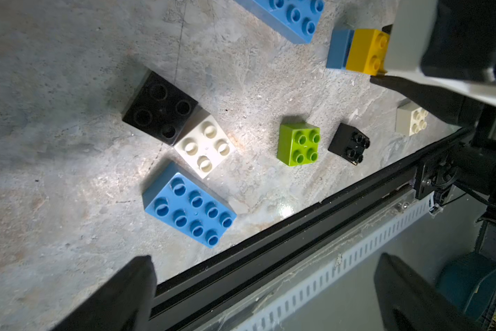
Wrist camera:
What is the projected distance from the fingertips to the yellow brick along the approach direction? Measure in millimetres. Roughly 135 mm ahead of the tips.
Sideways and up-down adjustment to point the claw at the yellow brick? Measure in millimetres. Shift 83 mm right and 51 mm up.
